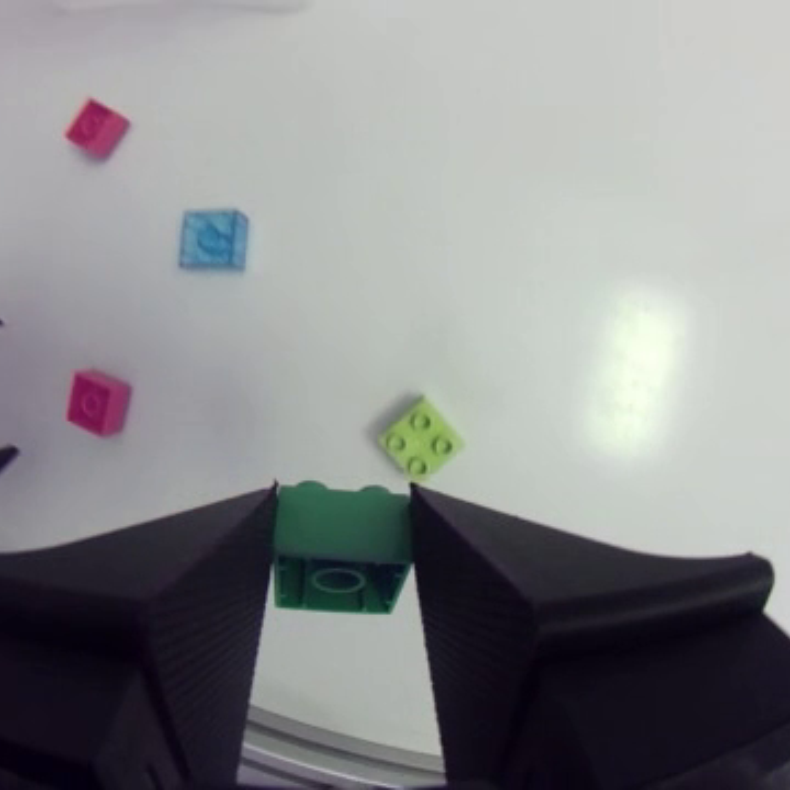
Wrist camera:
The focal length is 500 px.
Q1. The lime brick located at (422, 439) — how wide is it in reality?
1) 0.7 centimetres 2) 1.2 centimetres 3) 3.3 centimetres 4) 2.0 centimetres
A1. 3

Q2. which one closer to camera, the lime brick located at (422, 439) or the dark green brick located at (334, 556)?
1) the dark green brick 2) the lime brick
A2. 1

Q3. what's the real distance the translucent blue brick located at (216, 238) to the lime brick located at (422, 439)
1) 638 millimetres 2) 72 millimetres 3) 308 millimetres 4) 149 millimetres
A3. 4

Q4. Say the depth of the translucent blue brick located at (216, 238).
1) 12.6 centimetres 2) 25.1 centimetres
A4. 2

